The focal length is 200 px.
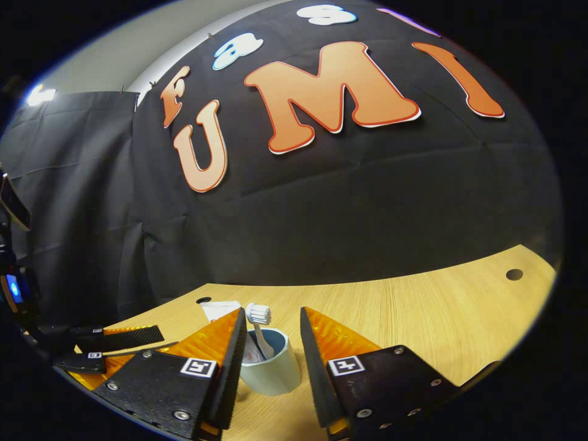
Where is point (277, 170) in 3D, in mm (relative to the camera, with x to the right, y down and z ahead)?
(-38, -140, 473)

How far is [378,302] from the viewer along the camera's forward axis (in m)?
0.353

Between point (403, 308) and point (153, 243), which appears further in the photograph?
point (153, 243)

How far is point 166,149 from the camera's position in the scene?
2.152 ft

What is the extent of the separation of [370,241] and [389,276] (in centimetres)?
12.4

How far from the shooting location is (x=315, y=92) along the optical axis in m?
0.359

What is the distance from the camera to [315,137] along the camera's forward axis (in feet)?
1.328

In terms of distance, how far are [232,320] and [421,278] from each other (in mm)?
446

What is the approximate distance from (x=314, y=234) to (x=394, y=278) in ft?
0.810

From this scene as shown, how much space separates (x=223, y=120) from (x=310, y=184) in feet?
1.138

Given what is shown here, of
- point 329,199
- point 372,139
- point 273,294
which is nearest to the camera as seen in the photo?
point 372,139

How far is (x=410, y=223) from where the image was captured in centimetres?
37.9

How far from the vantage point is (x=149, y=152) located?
2.275 feet

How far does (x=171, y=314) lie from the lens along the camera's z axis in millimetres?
470

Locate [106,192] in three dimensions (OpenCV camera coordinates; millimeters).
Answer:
(-882, -169, 601)

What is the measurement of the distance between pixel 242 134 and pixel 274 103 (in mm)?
134

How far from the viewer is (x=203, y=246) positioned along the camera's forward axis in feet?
2.254

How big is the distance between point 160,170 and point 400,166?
2.886 ft

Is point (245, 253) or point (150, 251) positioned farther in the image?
point (150, 251)

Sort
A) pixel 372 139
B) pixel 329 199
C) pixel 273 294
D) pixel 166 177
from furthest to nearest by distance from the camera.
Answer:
pixel 166 177, pixel 273 294, pixel 329 199, pixel 372 139

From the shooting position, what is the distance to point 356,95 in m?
0.326

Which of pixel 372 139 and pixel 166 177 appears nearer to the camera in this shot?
pixel 372 139

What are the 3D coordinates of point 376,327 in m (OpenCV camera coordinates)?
(0.151, 0.208, 0.272)
